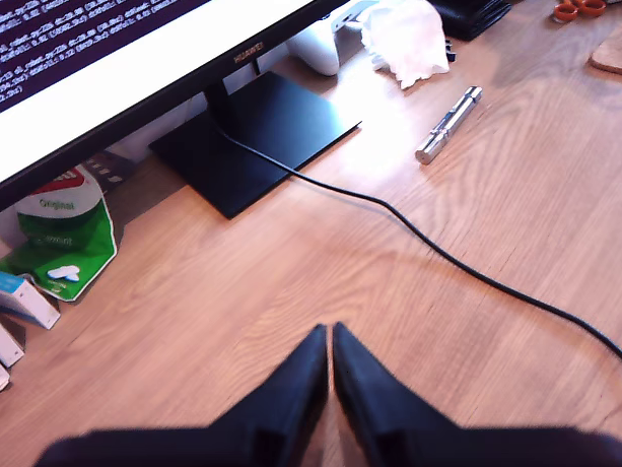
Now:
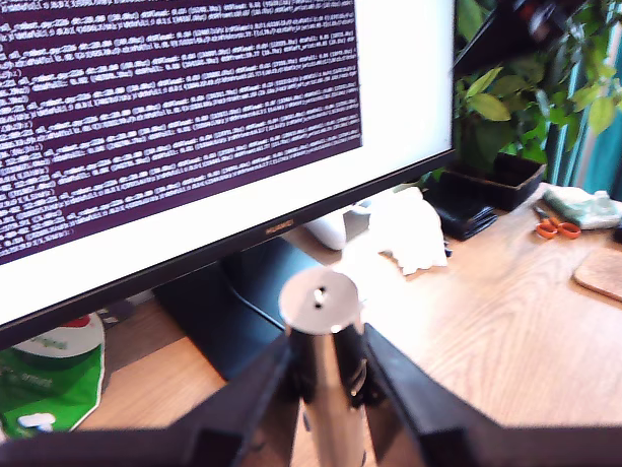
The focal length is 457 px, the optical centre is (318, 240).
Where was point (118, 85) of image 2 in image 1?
out of view
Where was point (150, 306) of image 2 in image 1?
[150, 162]
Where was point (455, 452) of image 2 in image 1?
on the gripper
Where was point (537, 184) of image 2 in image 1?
out of view
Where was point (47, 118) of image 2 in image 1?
out of view
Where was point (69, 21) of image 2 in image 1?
out of view
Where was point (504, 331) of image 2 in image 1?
[506, 130]
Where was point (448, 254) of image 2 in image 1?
[451, 57]
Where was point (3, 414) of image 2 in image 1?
[34, 271]
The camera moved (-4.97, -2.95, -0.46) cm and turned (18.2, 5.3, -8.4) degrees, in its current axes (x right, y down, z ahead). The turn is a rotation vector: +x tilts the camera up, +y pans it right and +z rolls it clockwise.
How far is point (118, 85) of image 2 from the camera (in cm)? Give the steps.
Match in image 1: out of view, so can't triangulate
Estimated depth ≈ 31.6 cm
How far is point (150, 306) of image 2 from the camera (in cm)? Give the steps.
Match in image 1: (150, 162)
Lens distortion: small
With the camera's turn undone = (150, 162) rotated by (-18.2, -5.3, 8.4) degrees = (105, 280)
Parallax in x = 105 − 150 = -45 px
Pixels from centre = 105 − 318 = -213 px
Depth = (focal length × move right − pixels from centre × move ahead) / parallax = (457 × (-4.97) − (-213) × (-0.46)) / (-45) = (-2271.29 − 97.98) / (-45) = -2369.27 / (-45) = 52.7 cm
